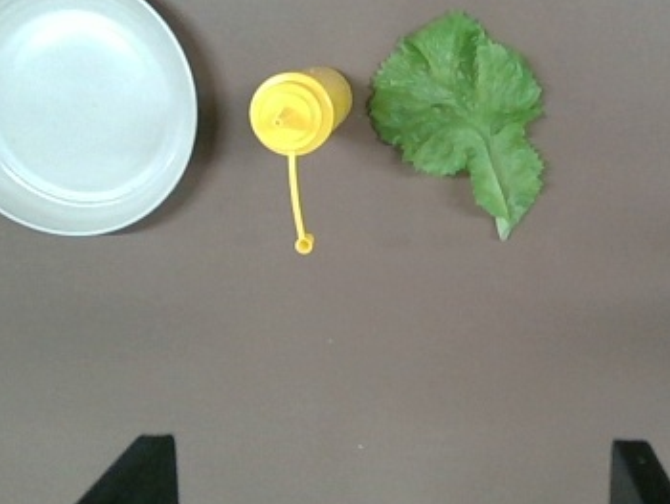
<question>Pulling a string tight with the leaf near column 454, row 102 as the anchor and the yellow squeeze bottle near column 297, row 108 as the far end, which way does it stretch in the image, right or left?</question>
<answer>left</answer>
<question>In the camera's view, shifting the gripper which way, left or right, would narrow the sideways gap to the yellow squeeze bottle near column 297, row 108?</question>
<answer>left</answer>
